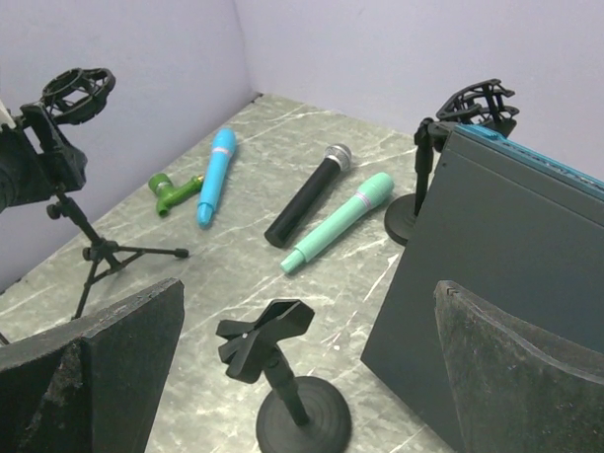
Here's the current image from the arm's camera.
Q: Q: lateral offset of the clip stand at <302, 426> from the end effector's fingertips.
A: 18 millimeters left
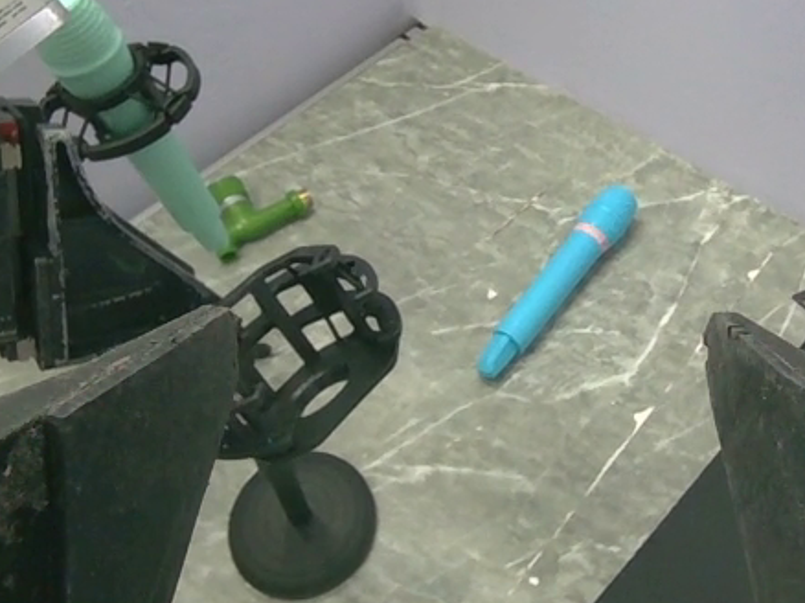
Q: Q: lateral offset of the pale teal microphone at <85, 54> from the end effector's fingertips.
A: 226 millimeters left
